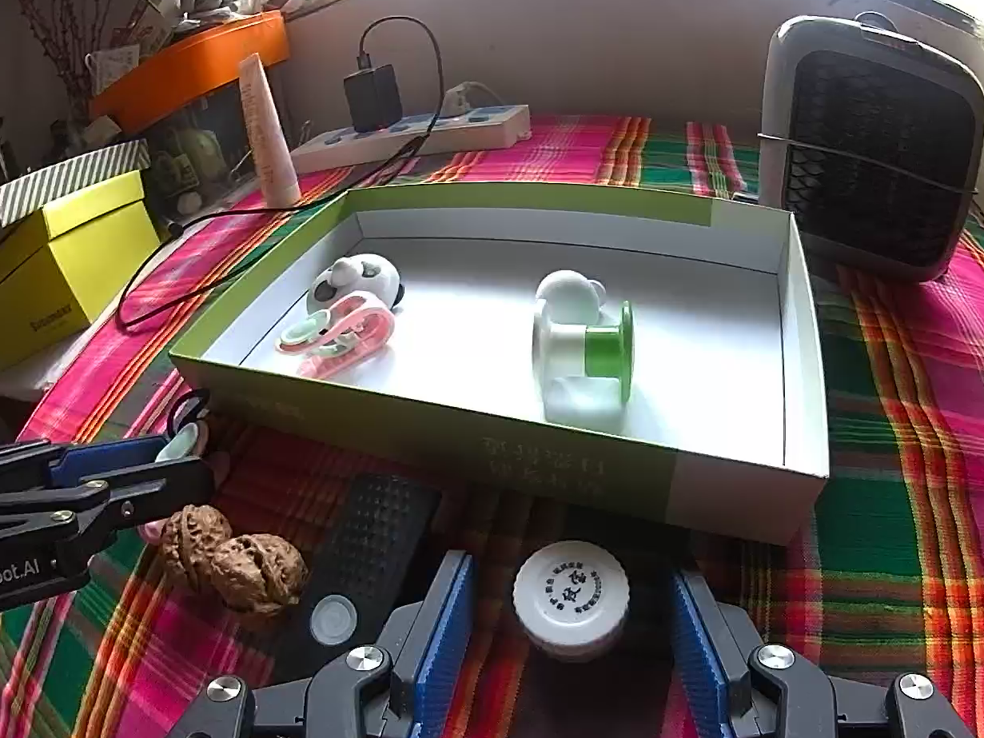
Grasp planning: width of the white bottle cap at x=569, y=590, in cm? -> 2.6 centimetres
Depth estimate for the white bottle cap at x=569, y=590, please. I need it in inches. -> 4.2 inches
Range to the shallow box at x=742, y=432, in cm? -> 15.5 centimetres
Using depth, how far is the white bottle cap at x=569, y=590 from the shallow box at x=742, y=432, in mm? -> 83 millimetres
